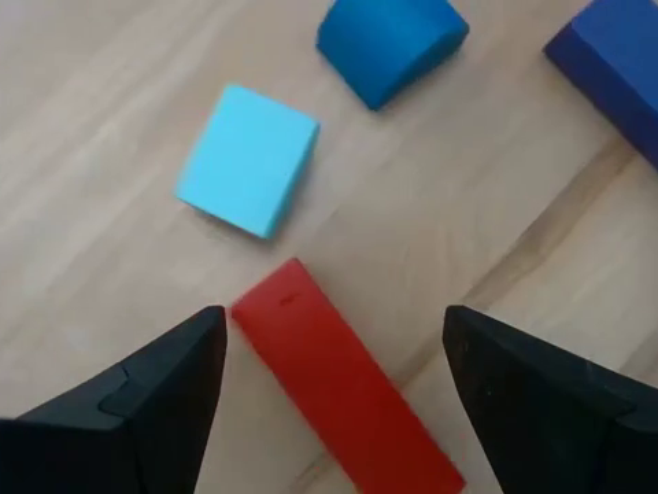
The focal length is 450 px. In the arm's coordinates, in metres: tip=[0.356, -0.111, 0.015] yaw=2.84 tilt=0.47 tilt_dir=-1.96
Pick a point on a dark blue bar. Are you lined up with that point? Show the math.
Dark blue bar: at (650, 96)
Going straight down, the gripper lands at: (327, 327)
Offset right in the image: about 0.091 m
Offset up in the image: about 0.063 m
Image right, in the arm's axes = (cos(yaw), sin(yaw)) = (cos(2.84), sin(2.84)) = (-0.955, 0.297)
Image up, in the arm's axes = (-sin(yaw), cos(yaw)) = (-0.297, -0.955)
Move = offset right * image right + offset up * image up = 0.091 * (-0.955, 0.297) + 0.063 * (-0.297, -0.955) = (-0.106, -0.033) m
Goal = tip + move = (0.356, -0.111) + (-0.106, -0.033) = (0.250, -0.144) m
Length of the move = sqrt((-0.106)^2 + (-0.033)^2) = 0.111 m
Lined up (within 0.02 m)? 0.111 >= 0.02, so no
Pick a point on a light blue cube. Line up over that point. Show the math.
Light blue cube: at (248, 159)
Going straight down, the gripper lands at: (327, 327)
Offset right in the image: about -0.020 m
Offset up in the image: about 0.045 m
Image right, in the arm's axes = (cos(yaw), sin(yaw)) = (cos(2.84), sin(2.84)) = (-0.955, 0.297)
Image up, in the arm's axes = (-sin(yaw), cos(yaw)) = (-0.297, -0.955)
Move = offset right * image right + offset up * image up = -0.020 * (-0.955, 0.297) + 0.045 * (-0.297, -0.955) = (0.006, -0.049) m
Goal = tip + move = (0.356, -0.111) + (0.006, -0.049) = (0.362, -0.160) m
Length of the move = sqrt(0.006^2 + (-0.049)^2) = 0.049 m
Lined up already (within 0.02 m)? 0.049 >= 0.02, so no
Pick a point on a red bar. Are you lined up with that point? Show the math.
Red bar: at (342, 384)
Going straight down, the gripper lands at: (327, 327)
Offset right in the image: about 0.004 m
Offset up in the image: about -0.015 m
Image right, in the arm's axes = (cos(yaw), sin(yaw)) = (cos(2.84), sin(2.84)) = (-0.955, 0.297)
Image up, in the arm's axes = (-sin(yaw), cos(yaw)) = (-0.297, -0.955)
Move = offset right * image right + offset up * image up = 0.004 * (-0.955, 0.297) + (-0.015) * (-0.297, -0.955) = (0.001, 0.016) m
Goal = tip + move = (0.356, -0.111) + (0.001, 0.016) = (0.357, -0.095) m
Length of the move = sqrt(0.001^2 + 0.016^2) = 0.016 m
Lined up (within 0.02 m)? 0.016 < 0.02, so yes
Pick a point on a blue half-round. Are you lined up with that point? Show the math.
Blue half-round: at (390, 45)
Going straight down, the gripper lands at: (327, 327)
Offset right in the image: about 0.019 m
Offset up in the image: about 0.078 m
Image right, in the arm's axes = (cos(yaw), sin(yaw)) = (cos(2.84), sin(2.84)) = (-0.955, 0.297)
Image up, in the arm's axes = (-sin(yaw), cos(yaw)) = (-0.297, -0.955)
Move = offset right * image right + offset up * image up = 0.019 * (-0.955, 0.297) + 0.078 * (-0.297, -0.955) = (-0.041, -0.069) m
Goal = tip + move = (0.356, -0.111) + (-0.041, -0.069) = (0.315, -0.180) m
Length of the move = sqrt((-0.041)^2 + (-0.069)^2) = 0.080 m
Lined up (within 0.02 m)? 0.080 >= 0.02, so no
